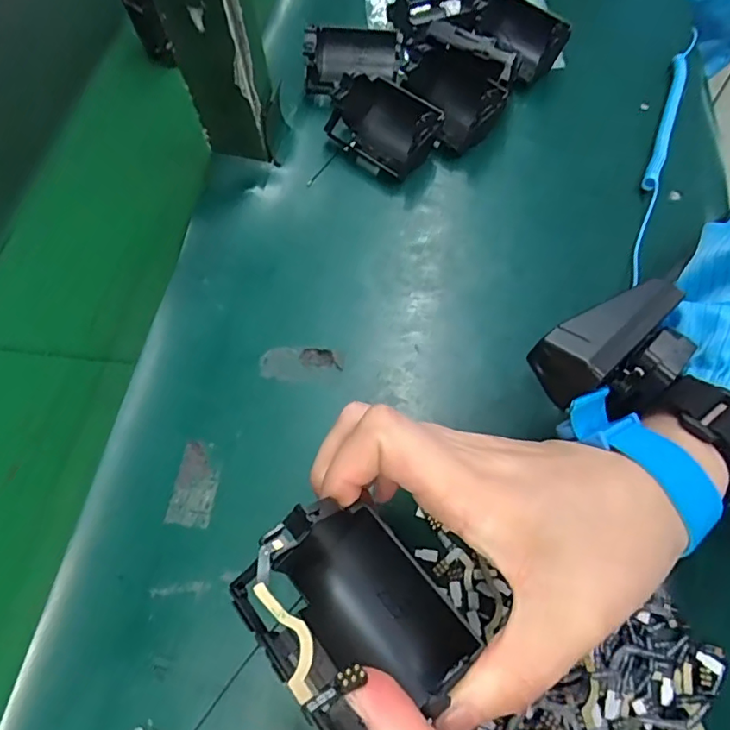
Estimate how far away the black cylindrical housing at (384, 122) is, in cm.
37.8
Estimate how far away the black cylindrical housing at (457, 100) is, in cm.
38.4
